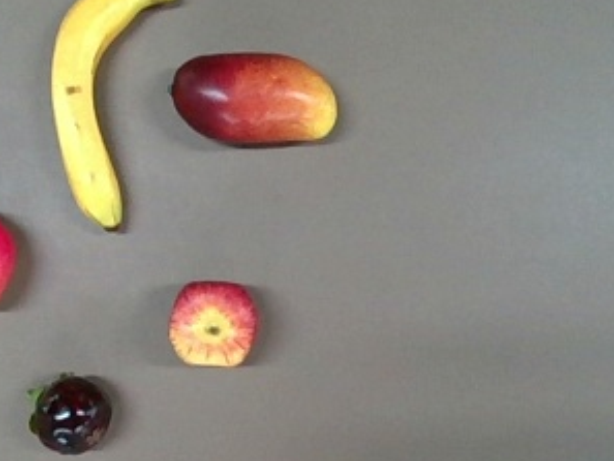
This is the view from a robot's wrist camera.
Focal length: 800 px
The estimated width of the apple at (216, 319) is six centimetres.
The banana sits fifty-nine centimetres from the camera.
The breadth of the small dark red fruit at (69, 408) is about six centimetres.
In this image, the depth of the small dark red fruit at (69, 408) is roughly sixty-one centimetres.
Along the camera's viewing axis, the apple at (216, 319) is fifty-eight centimetres out.
